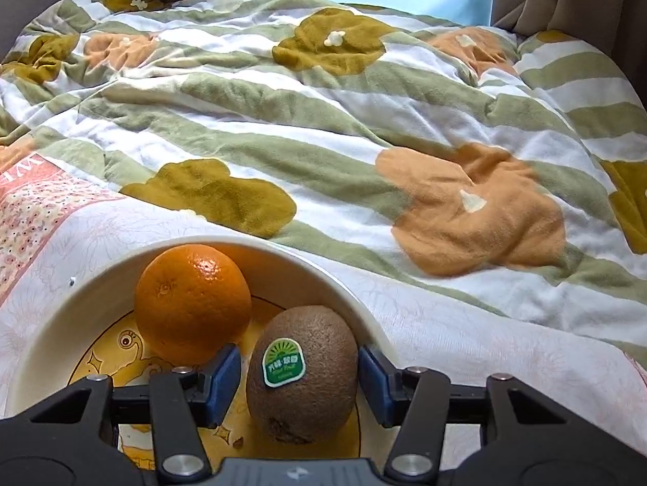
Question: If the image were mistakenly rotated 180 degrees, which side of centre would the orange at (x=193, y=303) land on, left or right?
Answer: Right

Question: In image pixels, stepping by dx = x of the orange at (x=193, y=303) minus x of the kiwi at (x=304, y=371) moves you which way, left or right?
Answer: Left

